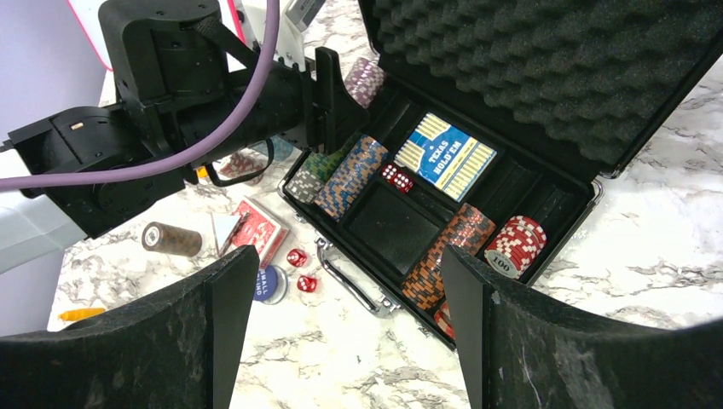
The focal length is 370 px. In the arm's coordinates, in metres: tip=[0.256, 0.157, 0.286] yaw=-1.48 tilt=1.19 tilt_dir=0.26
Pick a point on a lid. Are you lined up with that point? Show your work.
Lid: pixel (568, 72)
Going straight down, the gripper lands at: (458, 291)
Offset right in the image ≈ 0.116 m
Offset up in the image ≈ 0.156 m
Image right, in the arm's axes = (cos(yaw), sin(yaw)) = (cos(-1.48), sin(-1.48)) = (0.091, -0.996)
Image up, in the arm's axes = (-sin(yaw), cos(yaw)) = (0.996, 0.091)
Move = offset right · image right + offset up · image up = 0.116 · (0.091, -0.996) + 0.156 · (0.996, 0.091) = (0.166, -0.101) m
Target = tip + move = (0.256, 0.157) + (0.166, -0.101) = (0.422, 0.056) m
Length of the move = √(0.166² + (-0.101)²) = 0.194 m
Lined up (within 0.02 m)? 0.194 ≥ 0.02, so no
